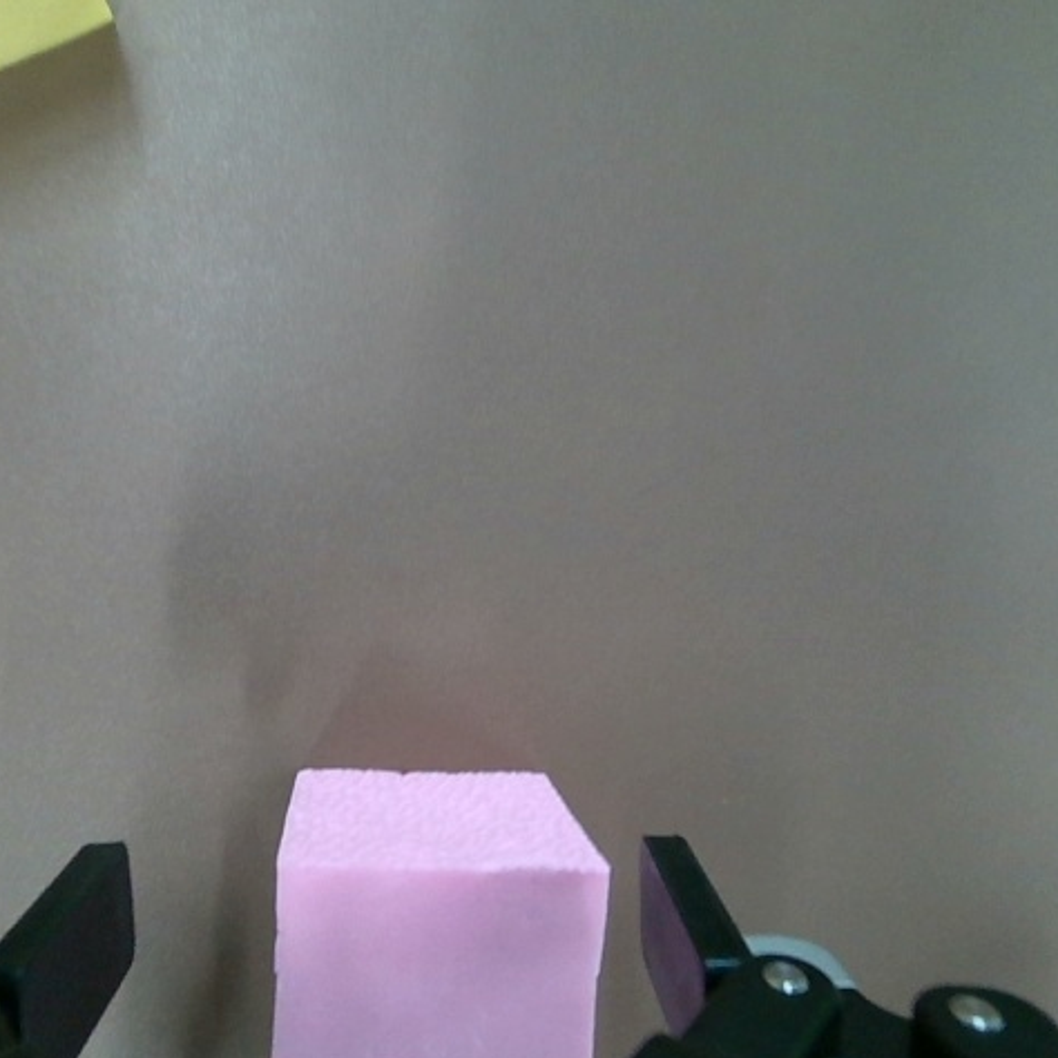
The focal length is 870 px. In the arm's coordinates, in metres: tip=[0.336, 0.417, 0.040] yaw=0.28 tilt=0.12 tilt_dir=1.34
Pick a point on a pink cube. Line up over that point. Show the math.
Pink cube: pixel (438, 916)
Going straight down, the gripper lands at: (385, 853)
Offset right in the picture: about 0.009 m
Offset up in the picture: about -0.004 m
Picture right, in the arm's axes = (cos(yaw), sin(yaw)) = (cos(0.28), sin(0.28)) = (0.961, 0.276)
Picture up, in the arm's axes = (-sin(yaw), cos(yaw)) = (-0.276, 0.961)
Move = offset right * picture right + offset up * picture up = 0.009 * (0.961, 0.276) + (-0.004) * (-0.276, 0.961) = (0.010, -0.001) m
Target = tip + move = (0.336, 0.417) + (0.010, -0.001) = (0.346, 0.416) m
Length of the move = sqrt(0.010^2 + (-0.001)^2) = 0.010 m
Lined up already (within 0.02 m)? 0.010 < 0.02, so yes
